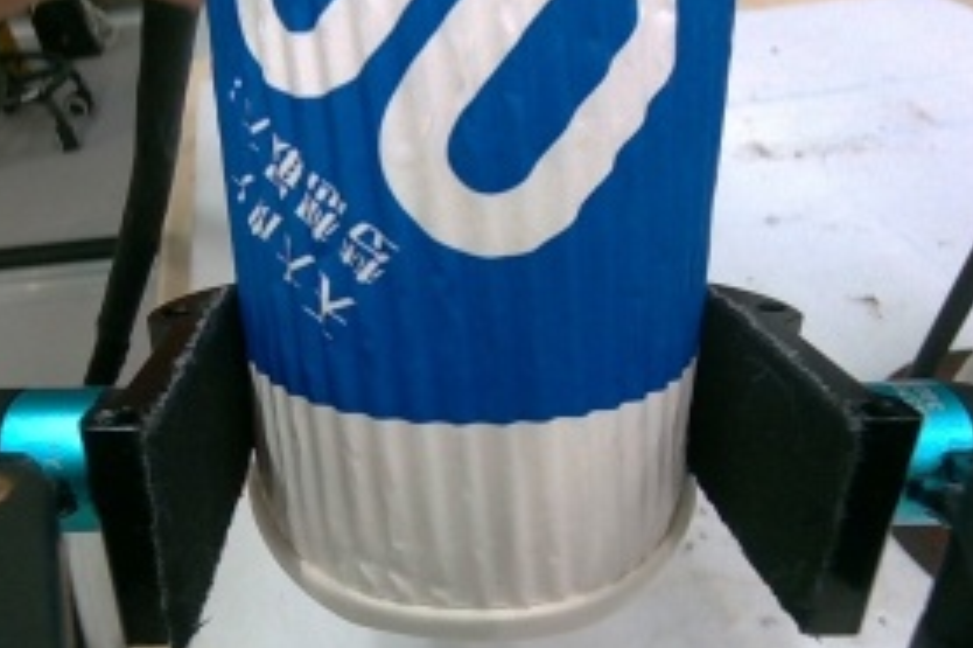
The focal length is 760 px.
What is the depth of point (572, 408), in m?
0.08
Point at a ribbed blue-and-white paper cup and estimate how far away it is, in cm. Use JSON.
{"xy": [470, 106], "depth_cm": 6.7}
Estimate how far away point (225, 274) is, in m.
0.33
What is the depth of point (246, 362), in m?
0.10
